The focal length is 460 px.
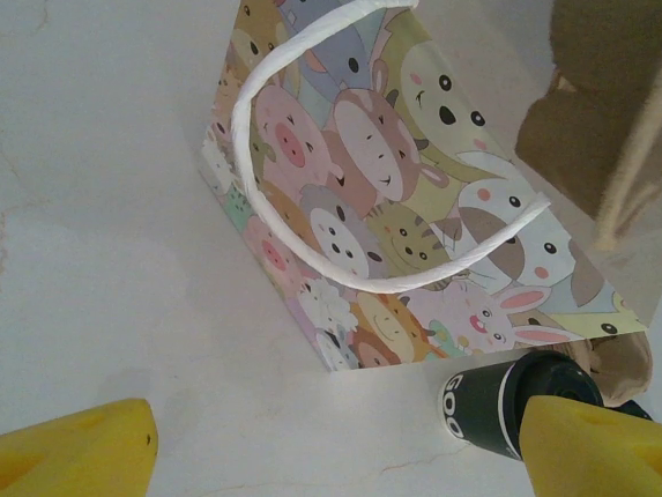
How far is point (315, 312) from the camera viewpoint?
349 mm

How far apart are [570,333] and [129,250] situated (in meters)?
0.303

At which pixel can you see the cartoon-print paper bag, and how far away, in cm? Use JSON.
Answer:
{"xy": [422, 217], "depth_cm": 19.9}

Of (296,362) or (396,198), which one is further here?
(296,362)

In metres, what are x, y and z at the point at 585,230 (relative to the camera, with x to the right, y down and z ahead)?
(0.086, -0.006, 0.153)

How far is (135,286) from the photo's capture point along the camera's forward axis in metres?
0.343

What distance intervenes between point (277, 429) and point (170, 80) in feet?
1.015

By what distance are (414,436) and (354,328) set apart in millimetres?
154

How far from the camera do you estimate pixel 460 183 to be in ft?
0.560

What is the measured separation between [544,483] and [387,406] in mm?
327

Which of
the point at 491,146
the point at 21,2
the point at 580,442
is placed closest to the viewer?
the point at 580,442

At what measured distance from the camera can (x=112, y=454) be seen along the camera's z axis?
0.253 ft

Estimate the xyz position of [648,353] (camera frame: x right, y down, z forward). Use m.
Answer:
(0.310, 0.102, 0.438)

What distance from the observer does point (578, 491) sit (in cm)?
7.3

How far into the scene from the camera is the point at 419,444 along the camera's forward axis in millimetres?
401

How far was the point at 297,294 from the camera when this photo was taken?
35.7 cm

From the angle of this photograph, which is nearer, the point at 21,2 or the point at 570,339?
the point at 570,339

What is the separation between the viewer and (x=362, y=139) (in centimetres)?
19.8
